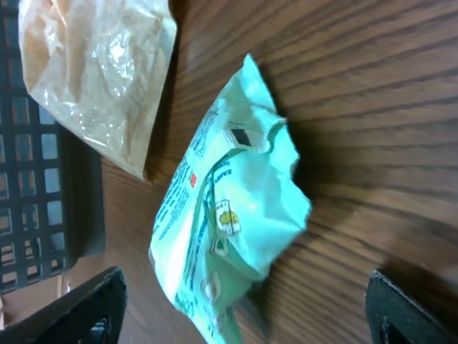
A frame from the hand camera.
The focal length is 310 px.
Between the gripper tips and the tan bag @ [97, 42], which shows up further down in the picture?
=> the gripper tips
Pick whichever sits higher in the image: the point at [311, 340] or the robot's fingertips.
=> the robot's fingertips
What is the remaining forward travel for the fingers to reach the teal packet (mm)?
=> 12 mm
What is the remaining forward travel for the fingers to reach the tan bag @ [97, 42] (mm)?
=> 136 mm
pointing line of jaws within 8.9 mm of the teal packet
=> no
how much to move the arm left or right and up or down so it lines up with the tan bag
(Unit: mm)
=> left: 92 mm; up: 64 mm
